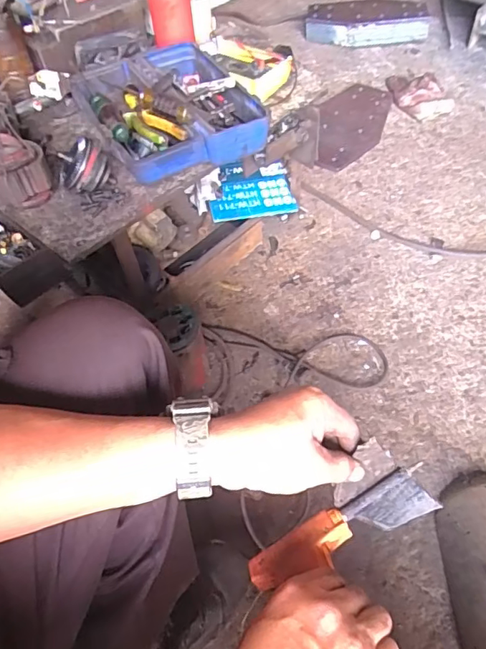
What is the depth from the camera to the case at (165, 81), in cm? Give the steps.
Edge pixels: (112, 148), (262, 105)
True span parallel to the image plane ≈ 25.6 cm
Span in the image = √((262 − 112)² + (148 − 105)²) = 156 px
Focal length ≈ 490 px
Distance from the camera = focal length × true span / span in the image = 490 × 25.6 / 156 = 80.4 cm
